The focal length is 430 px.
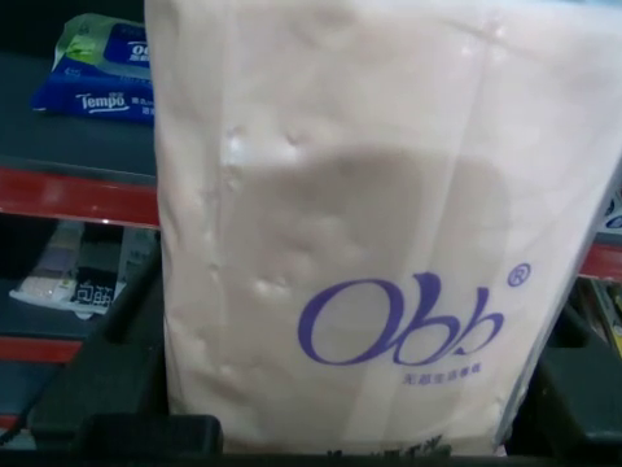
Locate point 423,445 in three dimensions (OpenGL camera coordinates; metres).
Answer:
(0.019, -0.037, -0.075)

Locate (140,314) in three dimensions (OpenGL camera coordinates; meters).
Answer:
(-0.036, -0.017, -0.088)

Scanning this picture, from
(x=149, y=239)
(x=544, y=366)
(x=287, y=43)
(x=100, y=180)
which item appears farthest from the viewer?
(x=149, y=239)

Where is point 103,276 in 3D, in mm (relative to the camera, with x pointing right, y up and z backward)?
(-338, -70, -680)

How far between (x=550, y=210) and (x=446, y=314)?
0.02m

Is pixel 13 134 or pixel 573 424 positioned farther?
pixel 13 134

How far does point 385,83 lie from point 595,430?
6.2 cm

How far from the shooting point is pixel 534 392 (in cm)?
7.9

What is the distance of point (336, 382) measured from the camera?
2.64 inches

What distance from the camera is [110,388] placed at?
71mm

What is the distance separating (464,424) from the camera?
75 millimetres

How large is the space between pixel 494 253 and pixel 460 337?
0.01 metres

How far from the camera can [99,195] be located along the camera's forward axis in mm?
345

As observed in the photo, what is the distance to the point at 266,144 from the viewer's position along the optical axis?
55 mm

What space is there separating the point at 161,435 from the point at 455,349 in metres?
0.05

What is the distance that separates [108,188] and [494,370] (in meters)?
0.34

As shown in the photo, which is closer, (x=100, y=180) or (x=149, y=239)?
(x=100, y=180)

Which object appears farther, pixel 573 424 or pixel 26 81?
pixel 26 81

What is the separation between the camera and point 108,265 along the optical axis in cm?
69.1

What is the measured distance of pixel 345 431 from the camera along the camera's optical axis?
0.07 metres

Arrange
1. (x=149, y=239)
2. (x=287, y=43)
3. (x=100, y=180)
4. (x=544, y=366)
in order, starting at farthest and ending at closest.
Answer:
(x=149, y=239), (x=100, y=180), (x=544, y=366), (x=287, y=43)

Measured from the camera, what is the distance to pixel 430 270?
6.0 cm

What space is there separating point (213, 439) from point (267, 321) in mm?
20
